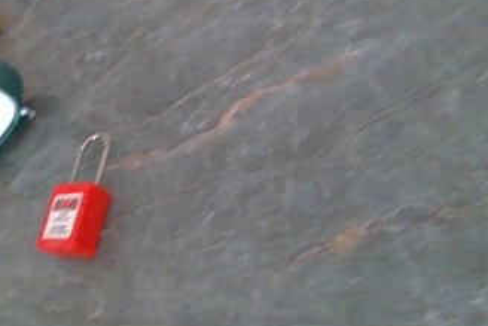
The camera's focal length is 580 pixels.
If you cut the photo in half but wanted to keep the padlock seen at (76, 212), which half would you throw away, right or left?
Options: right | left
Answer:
right
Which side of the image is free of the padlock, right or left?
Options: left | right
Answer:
right
